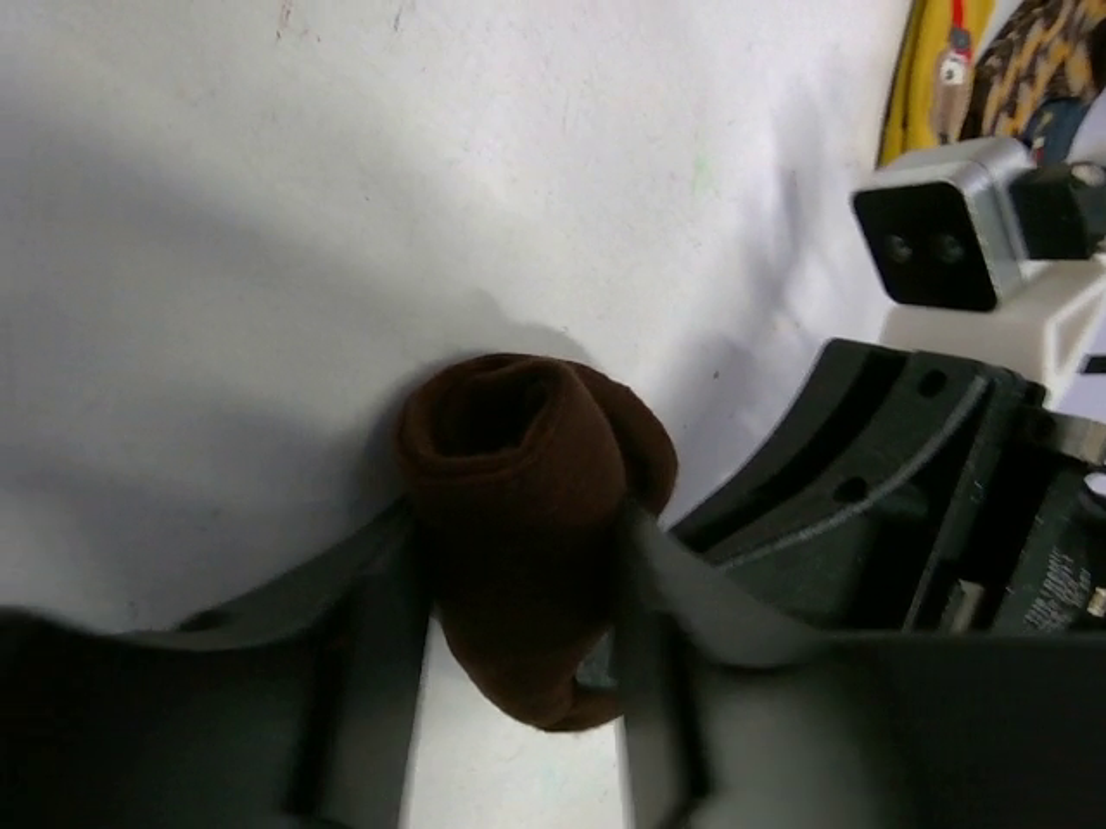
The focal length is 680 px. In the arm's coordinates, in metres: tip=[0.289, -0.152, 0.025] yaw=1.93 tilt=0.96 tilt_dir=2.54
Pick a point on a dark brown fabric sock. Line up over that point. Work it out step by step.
Dark brown fabric sock: pixel (524, 449)
Where the gripper would land: (464, 472)
Error right in the picture ≈ -0.014 m (measured in the arm's xy plane; from this camera angle, the point appears right of the landing spot)
Error up in the picture ≈ 0.021 m
Picture right, in the arm's axes = (cos(yaw), sin(yaw)) = (cos(1.93), sin(1.93)) = (-0.352, 0.936)
Picture up, in the arm's axes = (-sin(yaw), cos(yaw)) = (-0.936, -0.352)
Move = error right × picture right + error up × picture up = -0.014 × (-0.352, 0.936) + 0.021 × (-0.936, -0.352) = (-0.015, -0.020) m
Target = tip + move = (0.289, -0.152) + (-0.015, -0.020) = (0.274, -0.172) m
Distance to move = √((-0.015)² + (-0.020)²) = 0.025 m
Already lined up (within 0.02 m)? 0.025 ≥ 0.02, so no
